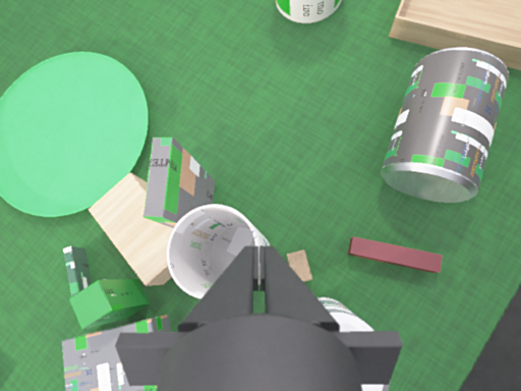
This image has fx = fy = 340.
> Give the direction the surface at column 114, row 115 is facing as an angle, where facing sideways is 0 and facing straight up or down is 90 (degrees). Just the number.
90
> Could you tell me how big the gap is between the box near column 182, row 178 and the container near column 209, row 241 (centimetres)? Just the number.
0.6
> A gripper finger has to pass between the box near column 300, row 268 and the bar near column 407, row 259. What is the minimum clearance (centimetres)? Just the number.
3.8
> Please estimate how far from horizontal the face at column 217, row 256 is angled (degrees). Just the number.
0
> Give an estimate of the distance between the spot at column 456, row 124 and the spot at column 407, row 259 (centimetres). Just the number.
11.4
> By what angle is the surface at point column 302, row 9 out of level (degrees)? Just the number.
90
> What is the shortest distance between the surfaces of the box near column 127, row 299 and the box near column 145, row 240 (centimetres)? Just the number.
1.6
